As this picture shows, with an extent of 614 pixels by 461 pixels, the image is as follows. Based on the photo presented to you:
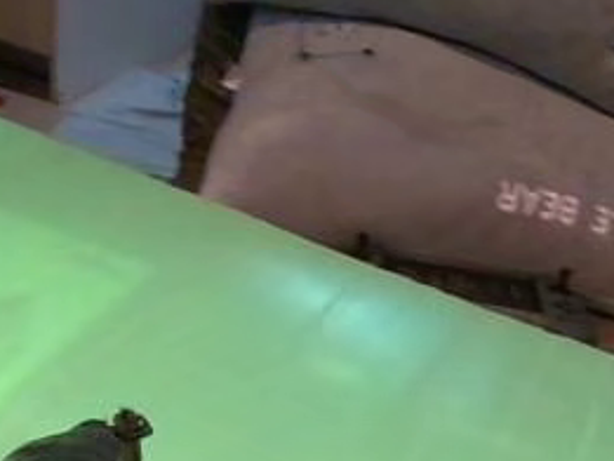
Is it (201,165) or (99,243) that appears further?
(201,165)

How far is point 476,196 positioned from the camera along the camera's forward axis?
2.448ft

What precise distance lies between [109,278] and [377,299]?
12.9 cm

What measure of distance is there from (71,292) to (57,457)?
36.0cm

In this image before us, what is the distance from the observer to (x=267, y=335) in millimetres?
425

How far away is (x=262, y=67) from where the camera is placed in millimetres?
837

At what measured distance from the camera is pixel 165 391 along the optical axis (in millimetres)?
379

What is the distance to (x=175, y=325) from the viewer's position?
42.1cm

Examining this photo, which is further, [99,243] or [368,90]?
[368,90]

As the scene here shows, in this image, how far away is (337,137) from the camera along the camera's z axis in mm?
769

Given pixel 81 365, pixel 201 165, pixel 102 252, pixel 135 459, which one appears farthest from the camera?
pixel 201 165

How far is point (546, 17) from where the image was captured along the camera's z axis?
2.573 ft

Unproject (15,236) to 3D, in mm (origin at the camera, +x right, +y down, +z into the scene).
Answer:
(-142, 4, 468)

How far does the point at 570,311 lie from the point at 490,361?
1.083ft

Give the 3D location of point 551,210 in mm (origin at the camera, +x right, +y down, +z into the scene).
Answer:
(190, -15, 744)

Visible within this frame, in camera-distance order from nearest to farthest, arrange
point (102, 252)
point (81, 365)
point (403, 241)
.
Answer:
point (81, 365) → point (102, 252) → point (403, 241)

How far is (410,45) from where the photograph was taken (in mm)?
811

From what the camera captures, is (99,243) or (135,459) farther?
(99,243)

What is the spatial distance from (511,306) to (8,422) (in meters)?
0.473

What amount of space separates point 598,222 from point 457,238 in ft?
0.365

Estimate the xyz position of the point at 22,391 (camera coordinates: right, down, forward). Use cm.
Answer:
(-11.0, 6.2, 36.4)

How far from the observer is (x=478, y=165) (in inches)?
29.82

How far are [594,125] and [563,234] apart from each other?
0.369ft
